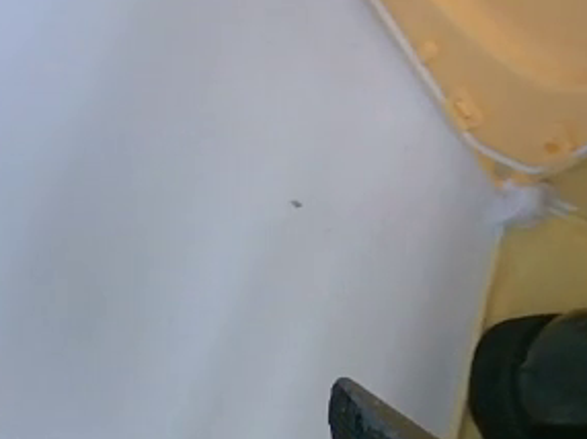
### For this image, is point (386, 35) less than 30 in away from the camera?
yes

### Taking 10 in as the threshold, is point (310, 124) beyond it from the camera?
yes

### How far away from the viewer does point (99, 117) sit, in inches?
15.3 in

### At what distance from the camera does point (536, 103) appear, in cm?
39.9 cm

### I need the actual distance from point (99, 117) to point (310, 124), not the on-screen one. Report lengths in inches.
4.3 in

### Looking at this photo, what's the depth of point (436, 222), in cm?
43.6 cm

